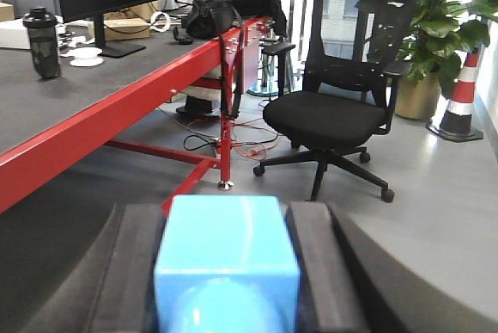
Query: Copying the photo's arrangement of the dark bottle at (x=40, y=22) and the light-blue block at (x=227, y=270) onto a shelf, which side would the light-blue block at (x=227, y=270) occupy, right or left?
Result: right
Query: If this photo were printed on thin paper and held up to a light, would the light-blue block at (x=227, y=270) look to the left or right of the dark bottle at (x=40, y=22) when seen from the back?
Result: left
Query: Pulled directly away from the camera, would the dark bottle at (x=40, y=22) lead the way ahead of the light-blue block at (x=227, y=270)?
Result: yes
